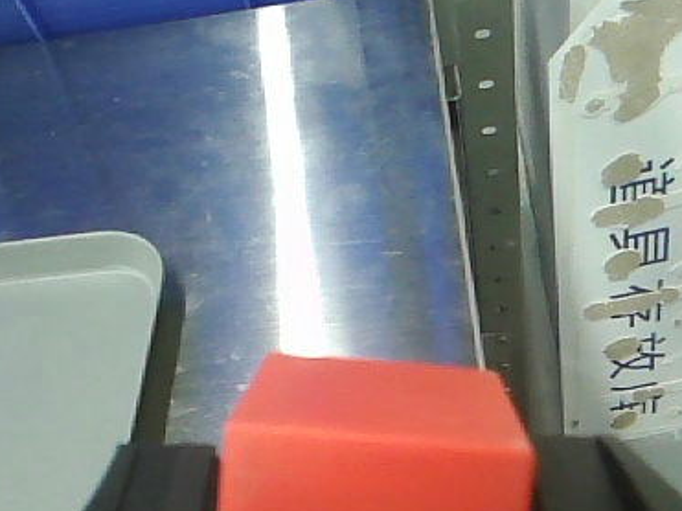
Which is the far one, pixel (263, 85) or pixel (620, 0)?
Answer: Pixel (620, 0)
I'm wondering how far pixel (136, 359) is from pixel (271, 215). (Unit: inches)
Answer: Roughly 3.6in
Out of pixel (136, 359) and pixel (72, 219), which one is the farther away?
Answer: Pixel (72, 219)
depth check: pixel (381, 504) vs pixel (214, 412), which is farther
Answer: Pixel (214, 412)
